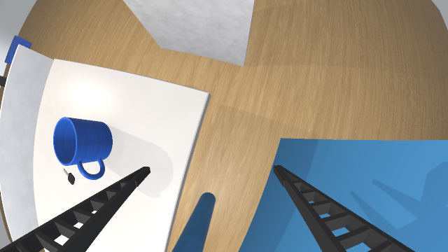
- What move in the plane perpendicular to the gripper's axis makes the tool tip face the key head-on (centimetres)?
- left by 36.3 centimeters, then down by 12.2 centimeters
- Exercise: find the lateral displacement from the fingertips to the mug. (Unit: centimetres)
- left by 21.1 centimeters
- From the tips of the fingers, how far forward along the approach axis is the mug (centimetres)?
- 10.0 centimeters
